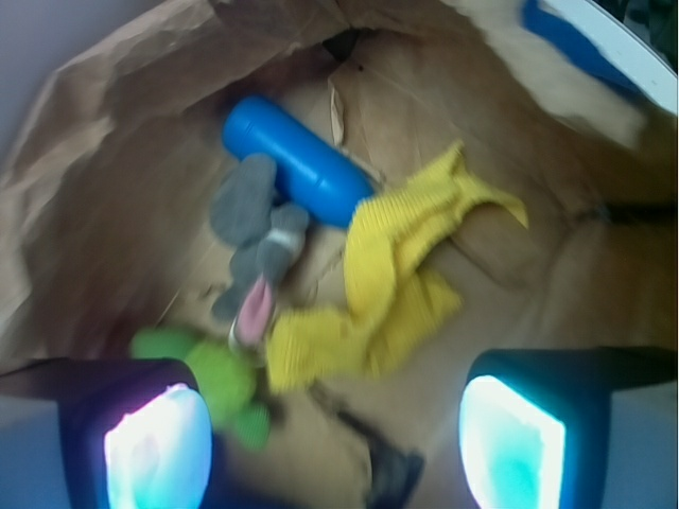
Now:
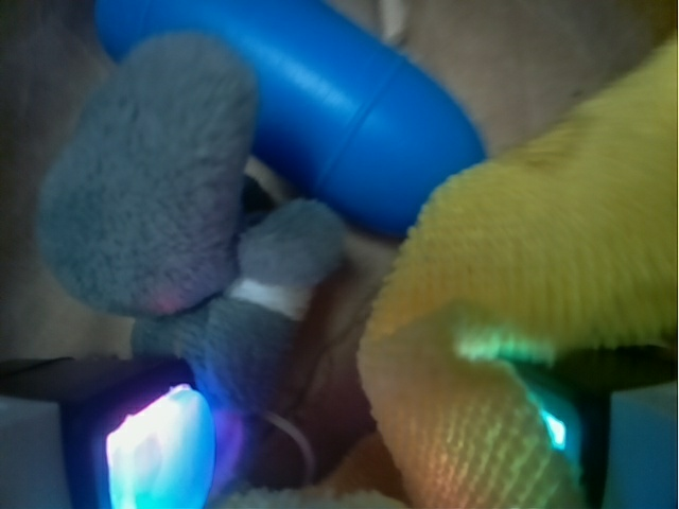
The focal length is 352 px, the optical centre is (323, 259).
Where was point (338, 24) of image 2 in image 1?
[309, 147]
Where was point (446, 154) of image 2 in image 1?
[349, 197]
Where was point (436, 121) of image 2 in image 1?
[346, 184]
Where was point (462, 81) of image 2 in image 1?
[376, 153]
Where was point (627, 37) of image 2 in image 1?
[474, 115]
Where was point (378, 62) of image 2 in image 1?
[324, 162]
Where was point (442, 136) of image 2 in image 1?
[348, 190]
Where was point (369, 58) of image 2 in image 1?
[320, 161]
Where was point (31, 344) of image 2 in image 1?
[187, 277]
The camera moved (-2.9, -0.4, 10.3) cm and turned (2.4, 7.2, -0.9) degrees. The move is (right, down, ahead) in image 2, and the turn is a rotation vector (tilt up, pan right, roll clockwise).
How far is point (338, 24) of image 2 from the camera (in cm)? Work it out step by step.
In image 1: (309, 147)
Lens distortion: too large to triangulate
Depth by eye ≈ 6.2 cm
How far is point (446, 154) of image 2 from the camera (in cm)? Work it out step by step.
In image 1: (349, 197)
Lens distortion: small
With the camera's turn undone = (349, 197) rotated by (-2.4, -7.2, 0.9) degrees = (306, 212)
Parallax in x = 306 - 446 = -140 px
Pixels from centre = 306 - 323 = -17 px
Depth = (focal length × move right - pixels from centre × move ahead) / parallax = (352 × (-2.9) - (-17) × 10.3) / (-140) = (-1020.8 - (-175.1)) / (-140) = -845.7 / (-140) = 6.0 cm
